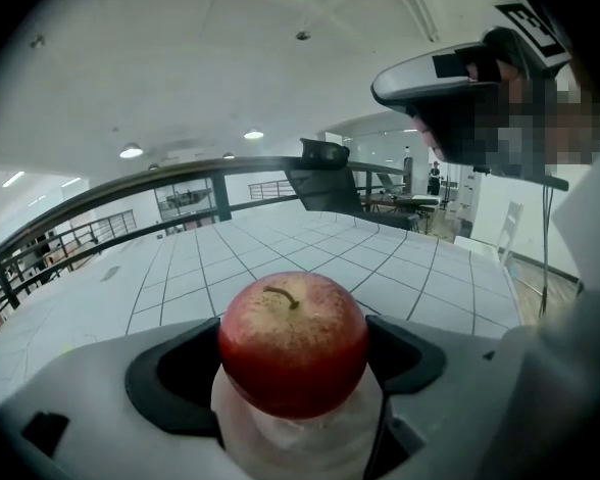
From where this photo was taken, how far away is the round red apple at x=293, y=341?
Answer:
62 millimetres
Is it point x=304, y=113 or point x=275, y=308 that's closer to the camera?
Answer:
Point x=275, y=308
How far away does point x=327, y=248 sit from the point where this was shot?
Answer:
288 millimetres
Tell me the distance from the camera to point x=380, y=236.
Answer:
318 millimetres
